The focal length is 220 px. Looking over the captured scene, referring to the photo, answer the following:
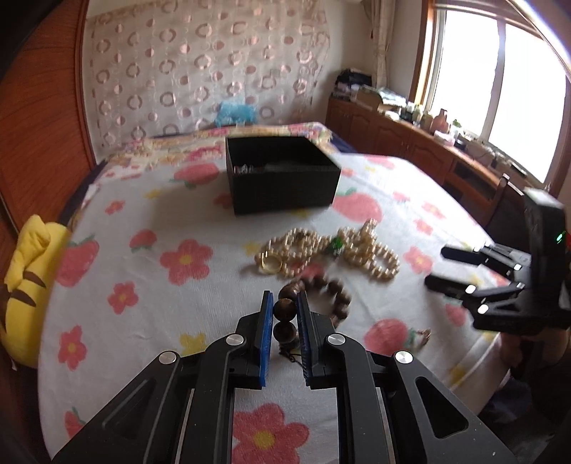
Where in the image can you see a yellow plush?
(27, 286)

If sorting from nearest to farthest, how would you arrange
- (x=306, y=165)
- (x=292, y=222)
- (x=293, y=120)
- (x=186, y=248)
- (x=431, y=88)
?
(x=186, y=248) → (x=292, y=222) → (x=306, y=165) → (x=431, y=88) → (x=293, y=120)

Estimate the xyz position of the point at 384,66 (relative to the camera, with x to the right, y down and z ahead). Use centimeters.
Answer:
(96.2, -171.4, 145.3)

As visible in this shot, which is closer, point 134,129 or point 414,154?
point 414,154

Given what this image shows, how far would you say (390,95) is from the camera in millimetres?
1387

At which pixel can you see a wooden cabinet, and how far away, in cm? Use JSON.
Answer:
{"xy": [414, 141], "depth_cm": 121.4}

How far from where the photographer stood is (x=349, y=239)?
22.3cm

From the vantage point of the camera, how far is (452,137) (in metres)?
1.035

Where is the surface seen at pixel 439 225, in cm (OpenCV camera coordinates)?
(24.7, -2.7, 28.9)

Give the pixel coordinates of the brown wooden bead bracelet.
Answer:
[321, 291]

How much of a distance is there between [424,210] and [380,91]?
1.703 m

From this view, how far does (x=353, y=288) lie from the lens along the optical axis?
0.640ft

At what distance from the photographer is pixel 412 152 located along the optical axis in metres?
1.260

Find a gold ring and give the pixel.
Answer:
(270, 264)

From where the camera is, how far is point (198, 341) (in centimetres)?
14.6

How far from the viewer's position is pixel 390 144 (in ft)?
4.699

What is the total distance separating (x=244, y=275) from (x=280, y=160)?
0.713 ft

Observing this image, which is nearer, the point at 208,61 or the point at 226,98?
the point at 208,61

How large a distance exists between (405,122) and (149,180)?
1761 millimetres

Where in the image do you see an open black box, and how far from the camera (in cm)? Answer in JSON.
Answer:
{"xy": [282, 175], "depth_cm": 22.9}

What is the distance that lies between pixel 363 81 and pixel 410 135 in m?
0.953

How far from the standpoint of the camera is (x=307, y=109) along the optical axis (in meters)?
1.953
